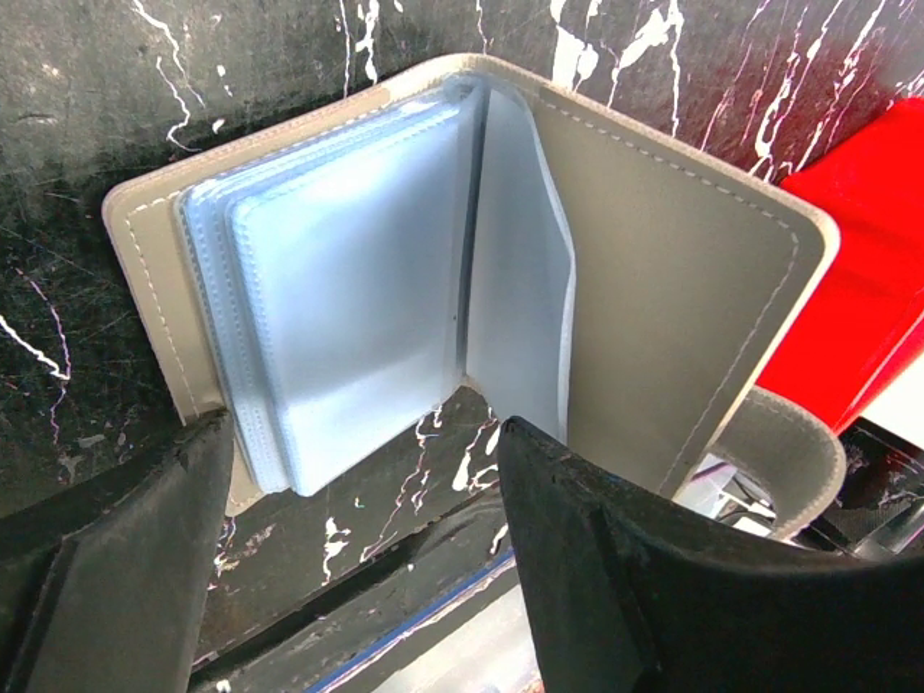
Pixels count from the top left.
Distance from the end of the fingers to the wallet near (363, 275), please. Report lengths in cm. 3.8 centimeters
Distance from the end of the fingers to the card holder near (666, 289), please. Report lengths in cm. 7.3 centimeters
